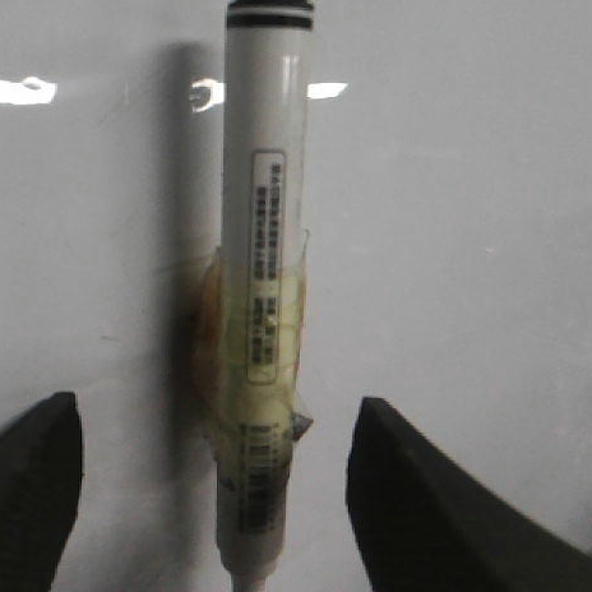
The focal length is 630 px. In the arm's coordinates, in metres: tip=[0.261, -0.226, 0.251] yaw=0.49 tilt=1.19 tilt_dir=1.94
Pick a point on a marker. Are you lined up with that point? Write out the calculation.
Marker: at (267, 235)
Where the gripper would land if lowered vertically: (219, 439)
Error right in the image ~ -0.005 m, after correcting for the viewing angle (in raw pixels, the point is right of the landing spot)
Error up in the image ~ 0.015 m
Image right, in the arm's axes = (cos(yaw), sin(yaw)) = (cos(0.49), sin(0.49)) = (0.882, 0.471)
Image up, in the arm's axes = (-sin(yaw), cos(yaw)) = (-0.471, 0.882)
Move = error right * image right + error up * image up = -0.005 * (0.882, 0.471) + 0.015 * (-0.471, 0.882) = (-0.011, 0.011) m
New position = tip + move = (0.261, -0.226) + (-0.011, 0.011) = (0.250, -0.215) m
Distance to move = sqrt((-0.011)**2 + 0.011**2) = 0.016 m
Lined up (within 0.02 m)? 0.016 < 0.02, so yes
